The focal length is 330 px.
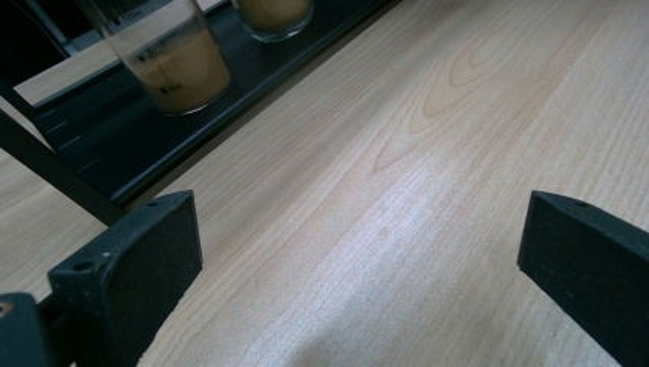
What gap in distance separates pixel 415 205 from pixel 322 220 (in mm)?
35

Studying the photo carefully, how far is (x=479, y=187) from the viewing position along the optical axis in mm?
119

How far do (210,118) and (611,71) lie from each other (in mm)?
188

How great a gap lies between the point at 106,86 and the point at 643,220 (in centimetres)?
31.2

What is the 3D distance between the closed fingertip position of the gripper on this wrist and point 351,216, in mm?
12

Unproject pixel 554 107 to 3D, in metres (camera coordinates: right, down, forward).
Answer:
(0.095, -0.032, 0.136)

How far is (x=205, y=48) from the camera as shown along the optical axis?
177 mm

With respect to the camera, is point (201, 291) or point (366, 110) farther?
point (366, 110)

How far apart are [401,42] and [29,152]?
0.628 ft

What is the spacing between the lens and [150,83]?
0.174 meters

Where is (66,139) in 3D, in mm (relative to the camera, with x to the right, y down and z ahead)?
(-159, -27, 203)

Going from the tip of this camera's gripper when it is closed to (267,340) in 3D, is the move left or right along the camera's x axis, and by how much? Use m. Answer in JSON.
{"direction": "left", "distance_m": 0.027}

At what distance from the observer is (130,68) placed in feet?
0.565

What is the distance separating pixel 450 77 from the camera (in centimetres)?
16.8

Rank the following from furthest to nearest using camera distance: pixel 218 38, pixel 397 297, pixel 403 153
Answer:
pixel 218 38
pixel 403 153
pixel 397 297

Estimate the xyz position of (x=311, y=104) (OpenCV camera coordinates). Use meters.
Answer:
(-0.007, -0.044, 0.183)

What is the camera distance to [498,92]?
15.1 centimetres

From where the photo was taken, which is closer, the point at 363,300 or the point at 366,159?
the point at 363,300

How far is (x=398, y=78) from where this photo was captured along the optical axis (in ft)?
0.585

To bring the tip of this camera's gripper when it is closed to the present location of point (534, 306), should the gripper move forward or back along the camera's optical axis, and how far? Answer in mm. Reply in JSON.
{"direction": "back", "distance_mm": 24}

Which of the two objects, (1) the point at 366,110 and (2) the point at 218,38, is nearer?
(1) the point at 366,110

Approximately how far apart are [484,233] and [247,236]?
0.085 meters

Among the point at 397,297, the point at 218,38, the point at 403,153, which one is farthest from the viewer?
the point at 218,38

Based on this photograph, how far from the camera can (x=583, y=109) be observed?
5.19 inches

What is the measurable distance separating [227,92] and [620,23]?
20.6cm

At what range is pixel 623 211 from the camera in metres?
0.100

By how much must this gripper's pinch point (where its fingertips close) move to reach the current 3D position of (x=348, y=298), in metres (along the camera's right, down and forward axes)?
(-0.002, 0.028, -0.010)
